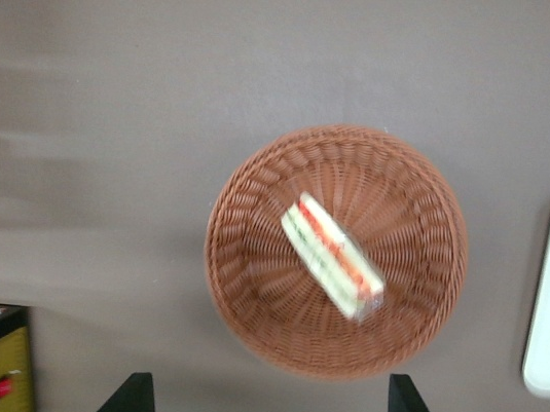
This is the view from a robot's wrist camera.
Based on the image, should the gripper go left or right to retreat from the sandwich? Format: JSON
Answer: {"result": "left"}
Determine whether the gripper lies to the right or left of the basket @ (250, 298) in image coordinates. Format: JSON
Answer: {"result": "right"}
